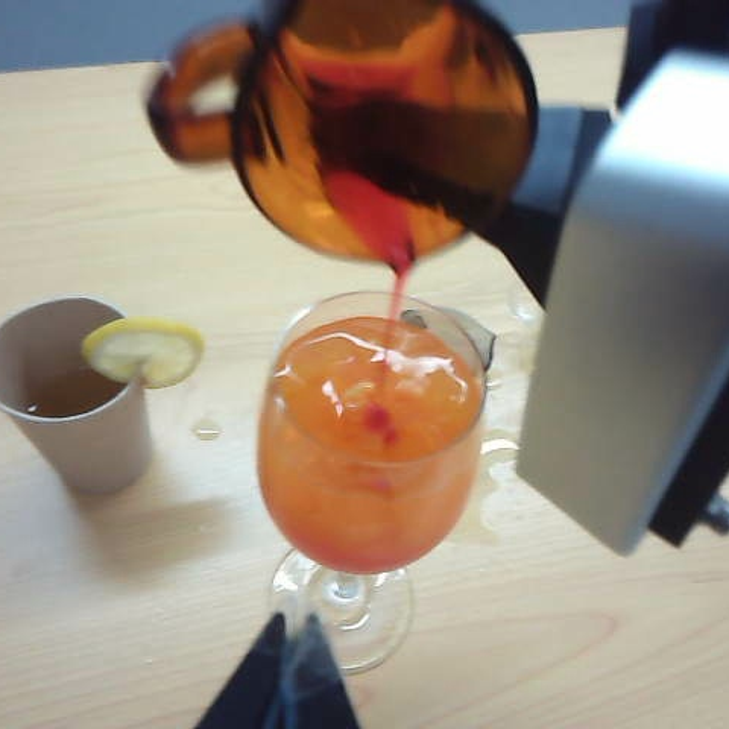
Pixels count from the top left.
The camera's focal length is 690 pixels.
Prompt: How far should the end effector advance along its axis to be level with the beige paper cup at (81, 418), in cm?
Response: 19.4 centimeters.

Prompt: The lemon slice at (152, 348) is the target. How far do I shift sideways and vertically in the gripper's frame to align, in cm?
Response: Left: 8.9 centimeters, then down: 6.9 centimeters.

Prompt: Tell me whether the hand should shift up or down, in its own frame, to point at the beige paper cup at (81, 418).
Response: Down.

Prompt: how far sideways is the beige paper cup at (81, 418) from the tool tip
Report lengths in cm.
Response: Left: 11.7 centimeters.

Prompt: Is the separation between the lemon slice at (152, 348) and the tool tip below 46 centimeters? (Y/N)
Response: Y.

